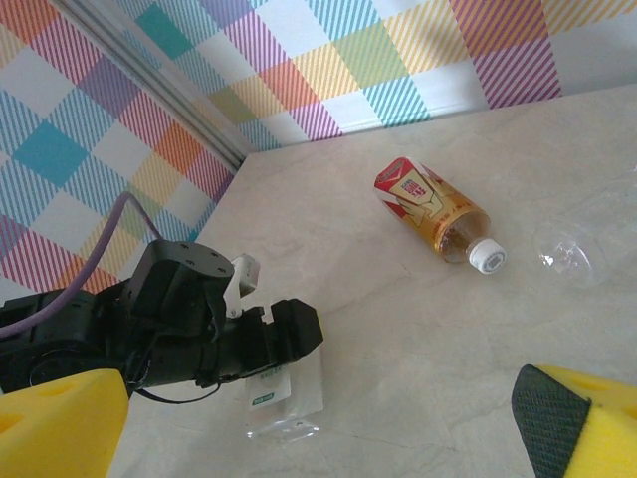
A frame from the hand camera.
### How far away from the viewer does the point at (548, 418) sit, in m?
0.081 m

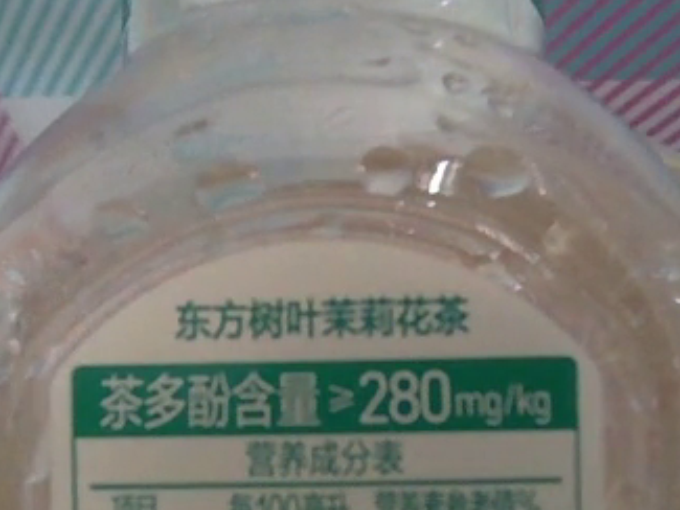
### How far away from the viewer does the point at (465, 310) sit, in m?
0.060 m

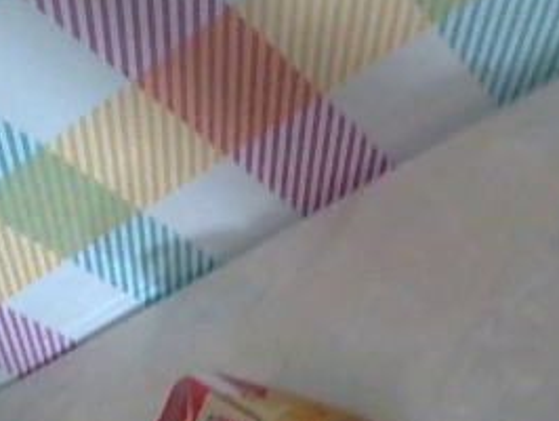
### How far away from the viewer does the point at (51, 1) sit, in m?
0.511 m

